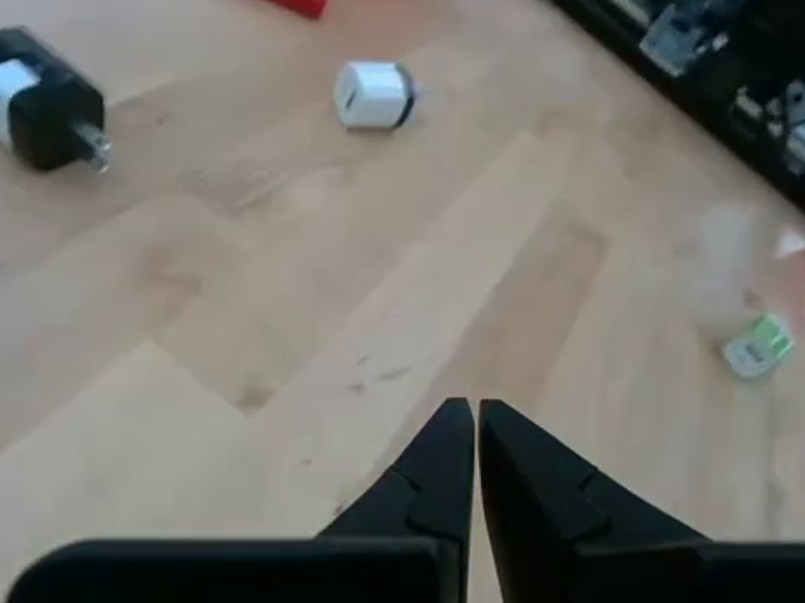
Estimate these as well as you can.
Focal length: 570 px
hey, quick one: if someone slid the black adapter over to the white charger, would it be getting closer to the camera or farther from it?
farther
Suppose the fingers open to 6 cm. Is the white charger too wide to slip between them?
No
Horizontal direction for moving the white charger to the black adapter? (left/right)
left
